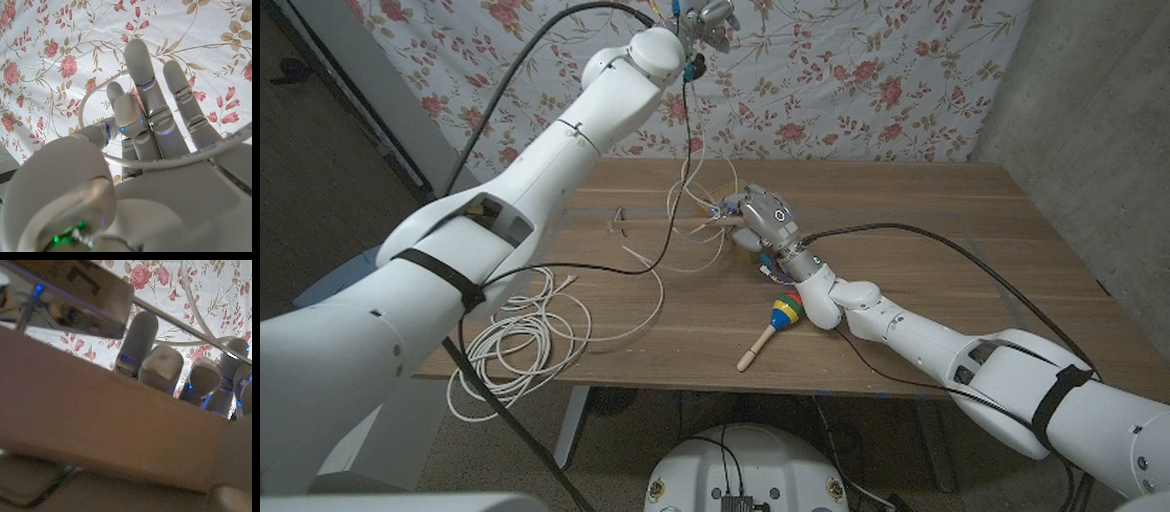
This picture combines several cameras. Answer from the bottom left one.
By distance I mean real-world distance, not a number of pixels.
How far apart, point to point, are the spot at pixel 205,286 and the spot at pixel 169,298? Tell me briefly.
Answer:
approx 5.3in
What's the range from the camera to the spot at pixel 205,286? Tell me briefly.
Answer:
Approximately 26.6in.
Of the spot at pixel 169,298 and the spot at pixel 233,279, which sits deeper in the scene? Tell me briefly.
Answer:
The spot at pixel 233,279, I'd say.
